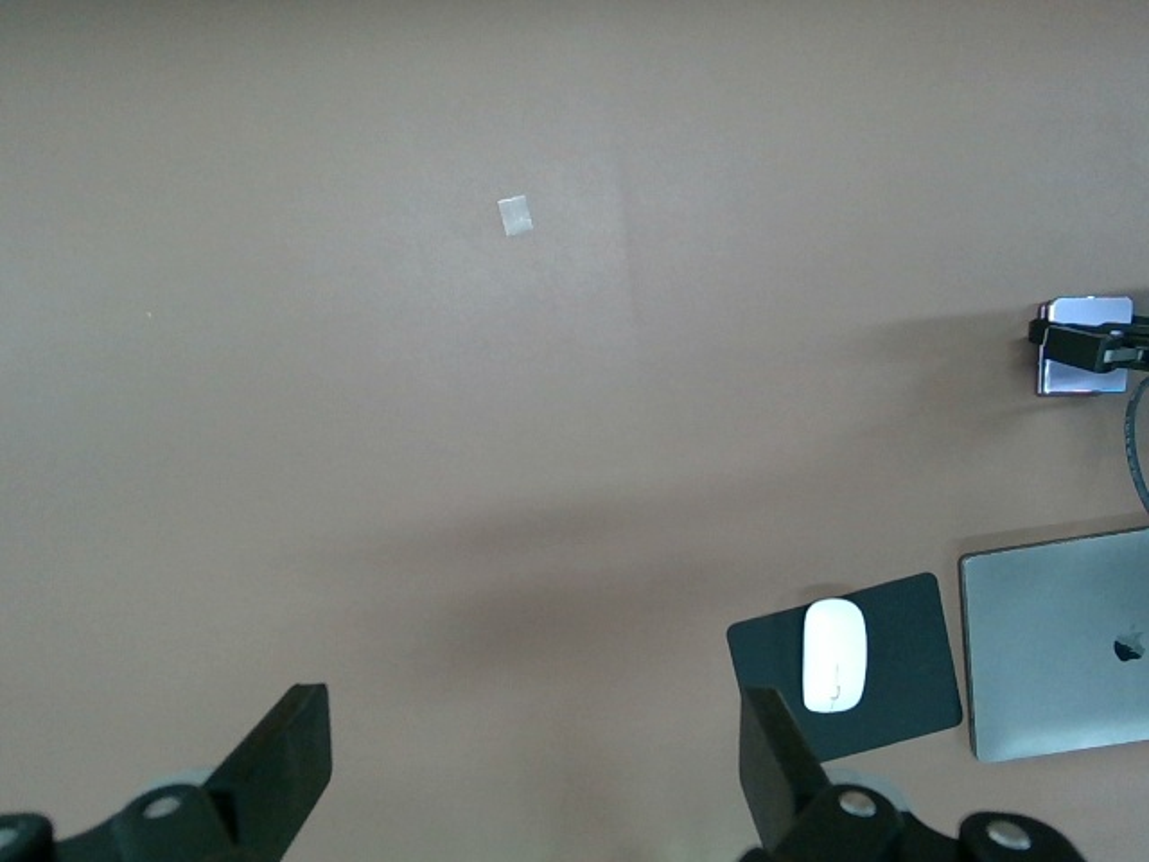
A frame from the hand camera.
Prompt: If columns are counted from the image's right edge, is the laptop's column number minus the mouse's negative or positive? Return JSON.
Response: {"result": "negative"}

Prompt: In a photo editor, should I drag the mouse right or left to bring it horizontally closer to the laptop? Return JSON.
Response: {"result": "right"}

